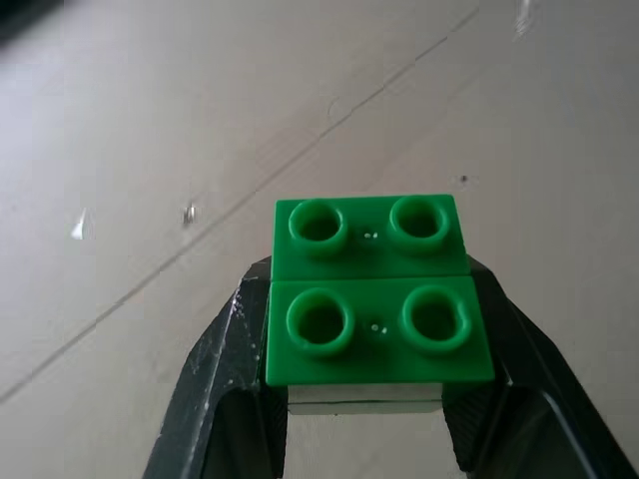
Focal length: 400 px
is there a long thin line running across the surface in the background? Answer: yes, a thin dark line runs diagonally across it.
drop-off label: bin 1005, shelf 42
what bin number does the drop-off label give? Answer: bin 1005
How far is the brick seen at <377, 288> away from the surface at <423, 233>? (in inches) Digits only. Answer: 0.6
How far is the surface at <417, 227> from me, looking through this camera? (in inches) Digits only. Answer: 2.9
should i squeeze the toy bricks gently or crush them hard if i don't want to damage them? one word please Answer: gently
What's the depth to the brick seen at <377, 288>? (in inches) Digits only. Answer: 2.6
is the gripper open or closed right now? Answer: it's closed around the toy bricks.
distance from camera to the surface at <425, 279>? (in inches) Digits only. Answer: 2.7
